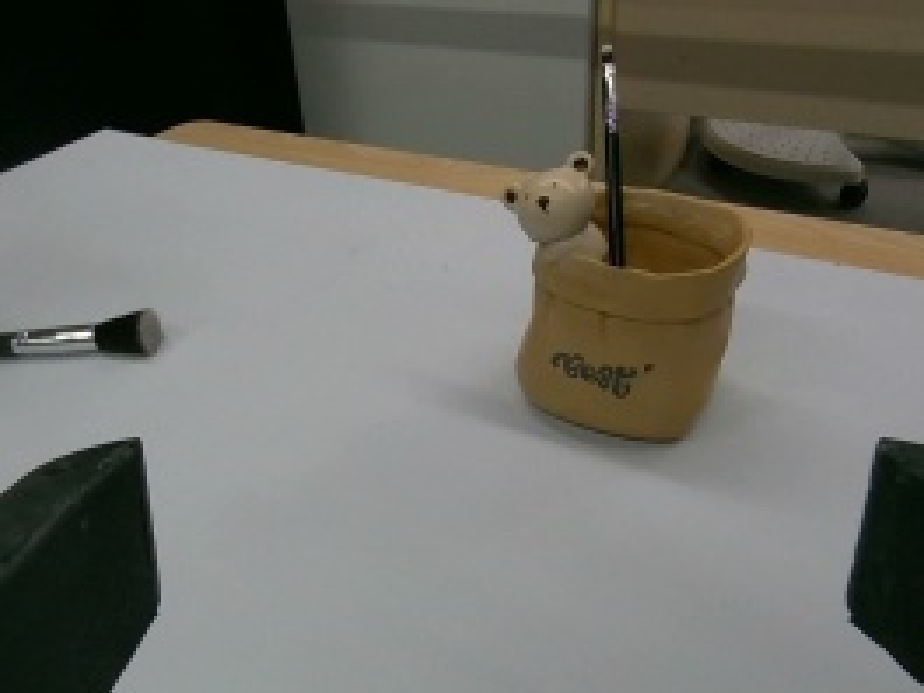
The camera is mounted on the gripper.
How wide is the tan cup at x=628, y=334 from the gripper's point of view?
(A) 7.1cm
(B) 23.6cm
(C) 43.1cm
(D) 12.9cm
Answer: A
